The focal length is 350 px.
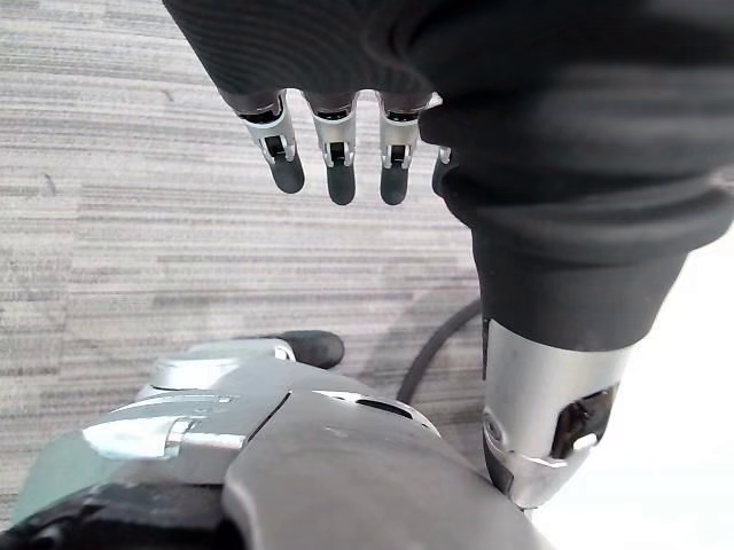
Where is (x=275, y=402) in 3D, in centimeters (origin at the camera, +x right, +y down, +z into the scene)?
(-3.9, 4.5, 13.5)

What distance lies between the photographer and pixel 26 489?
115mm

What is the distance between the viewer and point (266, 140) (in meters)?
0.15

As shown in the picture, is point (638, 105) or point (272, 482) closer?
point (638, 105)

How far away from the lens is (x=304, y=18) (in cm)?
6.6

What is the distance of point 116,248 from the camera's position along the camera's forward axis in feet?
1.79

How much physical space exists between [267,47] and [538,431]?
0.11m

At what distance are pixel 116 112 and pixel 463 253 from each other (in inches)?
26.14

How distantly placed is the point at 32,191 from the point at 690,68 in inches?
30.16

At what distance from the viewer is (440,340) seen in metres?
0.62

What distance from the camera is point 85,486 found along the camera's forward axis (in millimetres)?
94

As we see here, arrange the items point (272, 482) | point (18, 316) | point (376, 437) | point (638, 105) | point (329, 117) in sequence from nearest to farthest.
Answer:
point (638, 105) → point (272, 482) → point (376, 437) → point (329, 117) → point (18, 316)

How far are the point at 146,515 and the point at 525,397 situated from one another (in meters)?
0.09

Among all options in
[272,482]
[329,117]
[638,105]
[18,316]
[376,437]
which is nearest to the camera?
[638,105]

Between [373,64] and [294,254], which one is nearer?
[373,64]

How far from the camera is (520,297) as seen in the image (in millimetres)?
70

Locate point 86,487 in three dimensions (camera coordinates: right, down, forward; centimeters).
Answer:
(-7.7, 5.3, 9.1)

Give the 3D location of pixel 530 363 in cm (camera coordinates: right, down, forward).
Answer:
(3.4, 1.7, 7.6)

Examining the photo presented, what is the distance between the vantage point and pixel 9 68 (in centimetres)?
56.3

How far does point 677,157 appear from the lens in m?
0.05

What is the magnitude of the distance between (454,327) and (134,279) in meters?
0.54

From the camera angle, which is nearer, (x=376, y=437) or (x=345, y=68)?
(x=345, y=68)

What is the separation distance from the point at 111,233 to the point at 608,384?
0.68 metres
